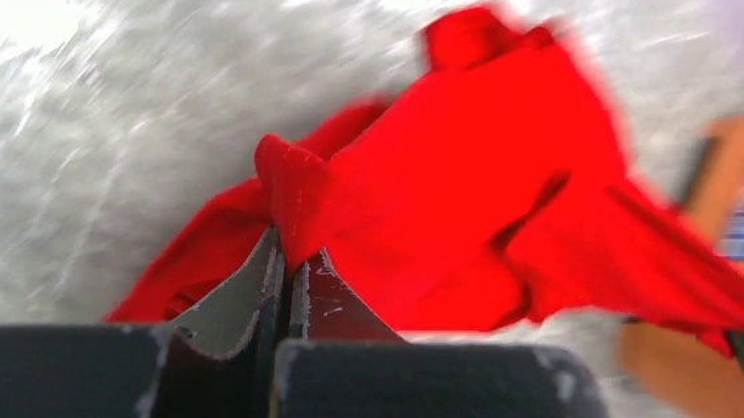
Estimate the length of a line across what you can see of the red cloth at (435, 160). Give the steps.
Physical size ≈ 21.6 cm
Endpoints: (426, 330), (444, 17)
Size in the image = √((444 - 426)² + (330 - 17)²) = 314 px
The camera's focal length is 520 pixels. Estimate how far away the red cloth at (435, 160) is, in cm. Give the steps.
Distance = focal length · physical size / size in the image = 520 · 21.6 / 314 = 35.8 cm
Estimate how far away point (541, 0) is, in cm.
41.2
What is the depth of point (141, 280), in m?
0.26
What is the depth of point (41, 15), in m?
0.24
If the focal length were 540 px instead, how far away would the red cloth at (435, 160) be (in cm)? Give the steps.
Distance = focal length · physical size / size in the image = 540 · 21.6 / 314 = 37.1 cm
